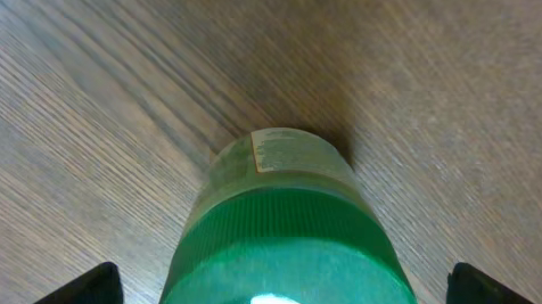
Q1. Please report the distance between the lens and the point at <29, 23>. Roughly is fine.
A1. about 14 centimeters

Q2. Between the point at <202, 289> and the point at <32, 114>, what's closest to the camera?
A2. the point at <202, 289>

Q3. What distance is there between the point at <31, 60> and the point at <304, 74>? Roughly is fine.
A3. about 11 centimeters

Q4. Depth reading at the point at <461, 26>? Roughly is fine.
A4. about 14 centimeters

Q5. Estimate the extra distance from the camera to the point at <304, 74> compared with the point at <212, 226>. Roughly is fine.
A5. about 6 centimeters

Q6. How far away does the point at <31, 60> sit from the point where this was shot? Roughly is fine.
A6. about 15 centimeters

